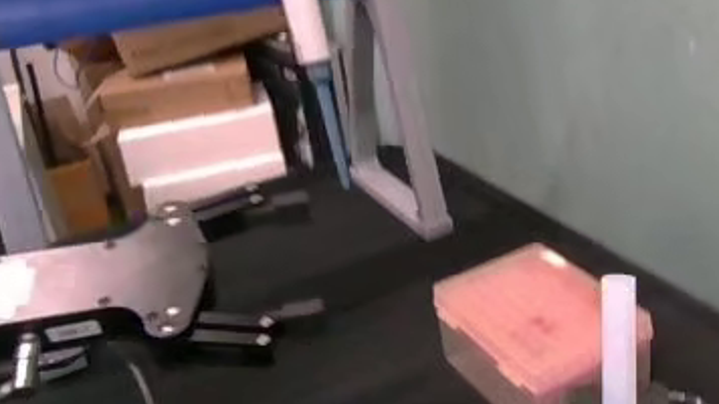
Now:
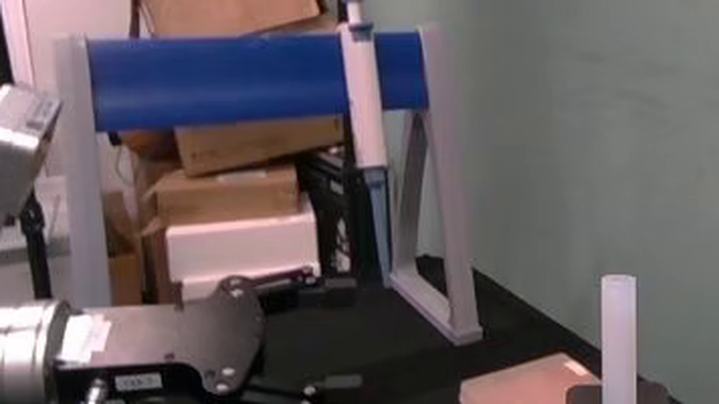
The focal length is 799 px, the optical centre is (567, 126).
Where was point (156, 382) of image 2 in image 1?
[94, 329]
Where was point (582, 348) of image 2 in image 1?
[559, 233]
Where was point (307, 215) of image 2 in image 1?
[264, 105]
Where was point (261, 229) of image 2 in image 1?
[217, 124]
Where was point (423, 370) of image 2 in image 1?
[393, 270]
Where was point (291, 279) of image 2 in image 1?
[236, 200]
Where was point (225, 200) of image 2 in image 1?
[174, 99]
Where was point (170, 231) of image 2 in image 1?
[121, 135]
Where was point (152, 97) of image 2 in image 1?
[50, 5]
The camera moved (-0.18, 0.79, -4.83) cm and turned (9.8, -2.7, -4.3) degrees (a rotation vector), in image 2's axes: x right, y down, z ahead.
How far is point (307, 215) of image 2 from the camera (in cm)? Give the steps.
In image 1: (264, 105)
Lens distortion: small
Without the rotation = (264, 105) rotated by (-9.8, 2.7, 4.3) degrees = (302, 220)
Shift in x = 302 − 307 = -5 px, too small to triangulate
Depth by eye ≈ 177.4 cm
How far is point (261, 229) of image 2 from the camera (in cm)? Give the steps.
In image 1: (217, 124)
Lens distortion: small
Without the rotation = (217, 124) rotated by (-9.8, 2.7, 4.3) degrees = (253, 236)
Shift in x = 253 − 261 = -8 px, too small to triangulate
Depth by eye ≈ 171.3 cm
